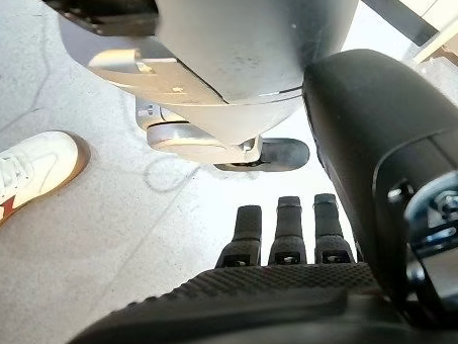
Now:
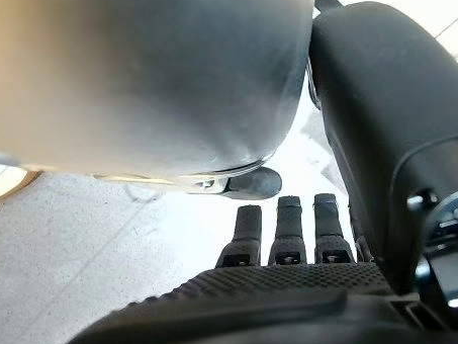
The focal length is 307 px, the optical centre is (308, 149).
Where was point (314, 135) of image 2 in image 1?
hidden
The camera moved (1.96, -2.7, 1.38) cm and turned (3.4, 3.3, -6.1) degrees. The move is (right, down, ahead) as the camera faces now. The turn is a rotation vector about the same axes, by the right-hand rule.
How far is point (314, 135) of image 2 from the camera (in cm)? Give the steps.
Same point in image 1: hidden, so can't triangulate
Estimated depth ≈ 76.3 cm
